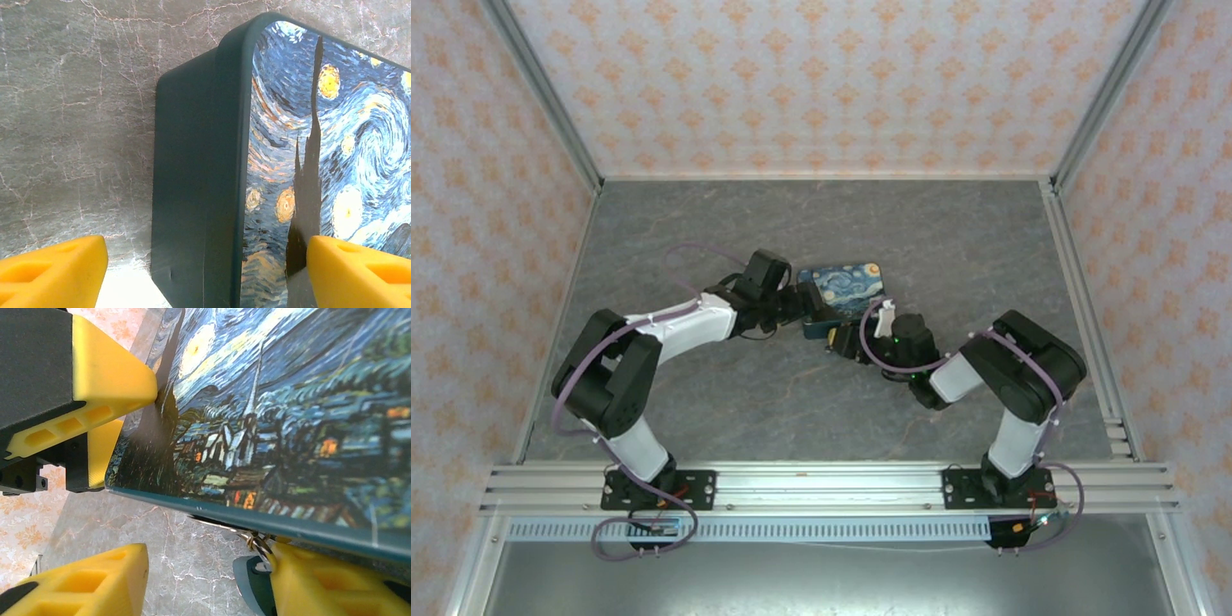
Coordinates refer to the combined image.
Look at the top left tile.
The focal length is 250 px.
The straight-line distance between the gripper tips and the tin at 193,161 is 3 centimetres.
